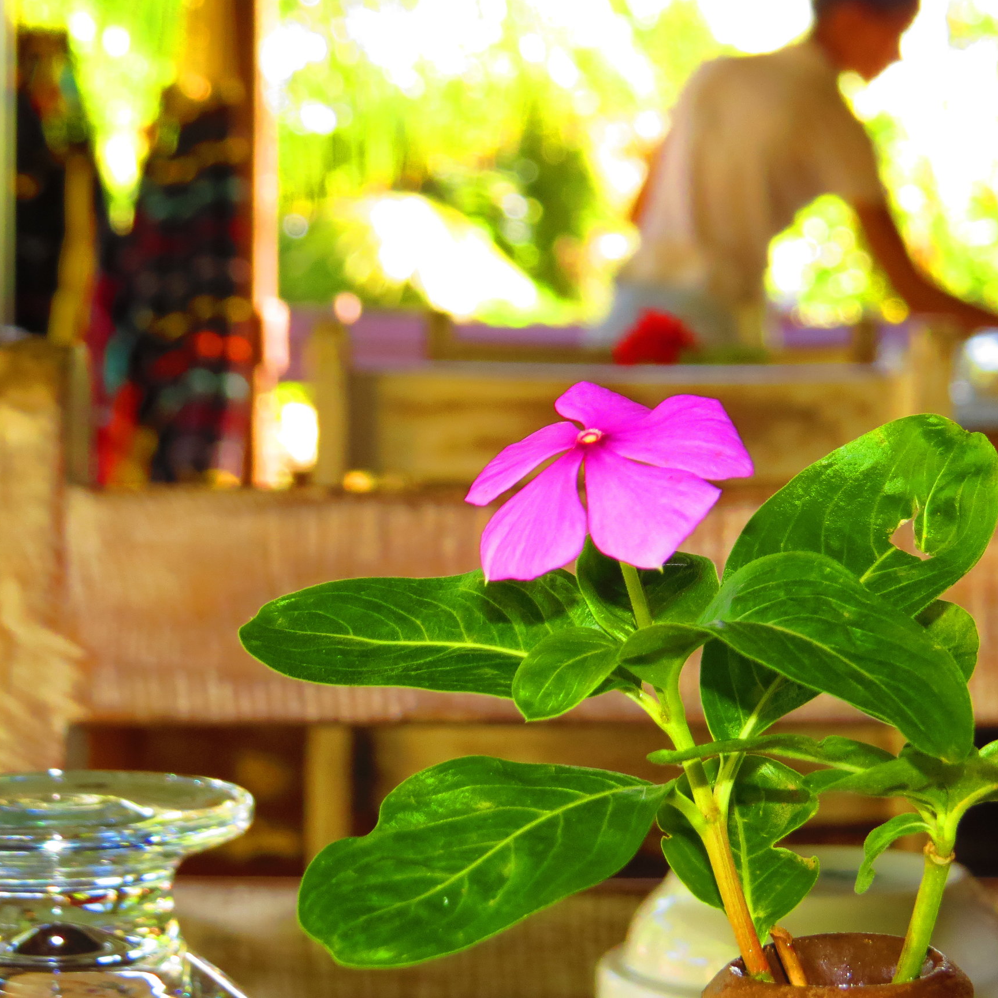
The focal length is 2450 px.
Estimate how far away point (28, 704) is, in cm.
112.7
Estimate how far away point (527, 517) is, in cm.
73.5
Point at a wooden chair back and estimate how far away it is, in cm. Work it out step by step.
Location: (524, 398)
Edge pixels: (321, 415), (945, 392)
Apparent size = sqrt((945 - 321)^2 + (415 - 392)^2) = 624 px
True size: about 43.0 cm
Distance from the camera = focal length * true size / apparent size = 2450 * 43.0 / 624 = 168.8 cm
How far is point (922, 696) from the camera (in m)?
0.721
